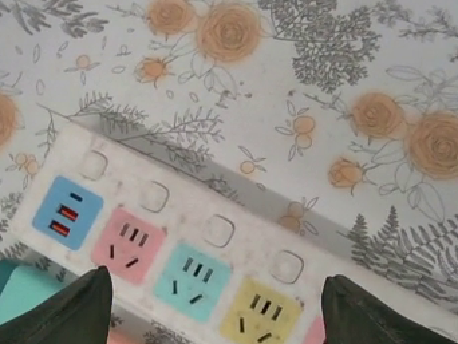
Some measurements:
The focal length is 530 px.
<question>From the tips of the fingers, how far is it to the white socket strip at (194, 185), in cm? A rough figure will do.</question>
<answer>Around 15 centimetres</answer>
